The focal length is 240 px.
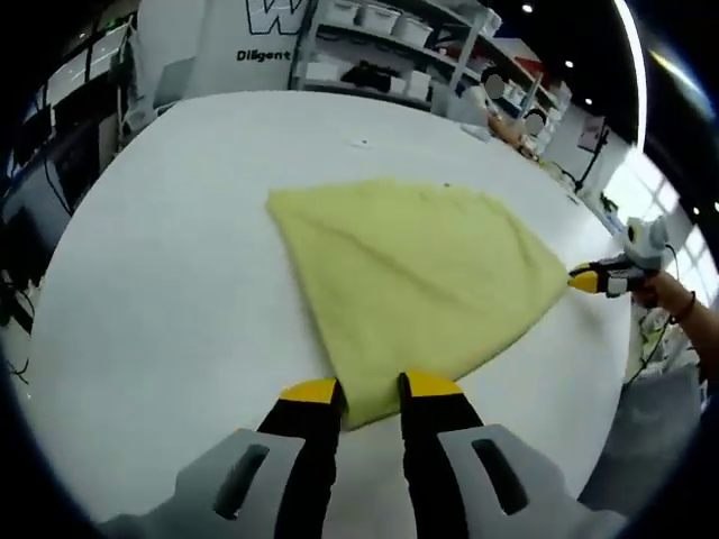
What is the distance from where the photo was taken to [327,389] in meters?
0.095

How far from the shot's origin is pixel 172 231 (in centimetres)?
15.8

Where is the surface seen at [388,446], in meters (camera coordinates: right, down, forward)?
(0.013, 0.098, 0.105)

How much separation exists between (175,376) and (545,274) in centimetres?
37.6

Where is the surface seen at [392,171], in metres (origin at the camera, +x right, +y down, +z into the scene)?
(0.040, -0.142, 0.322)

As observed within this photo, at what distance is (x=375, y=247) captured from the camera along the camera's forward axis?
0.191 metres

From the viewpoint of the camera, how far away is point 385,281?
17.2cm

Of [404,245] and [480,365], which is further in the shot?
[404,245]

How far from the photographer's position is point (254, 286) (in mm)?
151

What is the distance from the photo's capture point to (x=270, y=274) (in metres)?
0.161

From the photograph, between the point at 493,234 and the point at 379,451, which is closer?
the point at 379,451

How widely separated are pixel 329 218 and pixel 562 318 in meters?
0.292

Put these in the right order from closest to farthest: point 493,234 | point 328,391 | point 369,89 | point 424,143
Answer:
point 328,391
point 493,234
point 424,143
point 369,89

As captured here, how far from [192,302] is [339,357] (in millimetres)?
105

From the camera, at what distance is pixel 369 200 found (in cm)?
24.1

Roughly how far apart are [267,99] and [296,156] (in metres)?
0.460

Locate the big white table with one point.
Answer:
(157, 281)

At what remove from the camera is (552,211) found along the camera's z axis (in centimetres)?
50.3
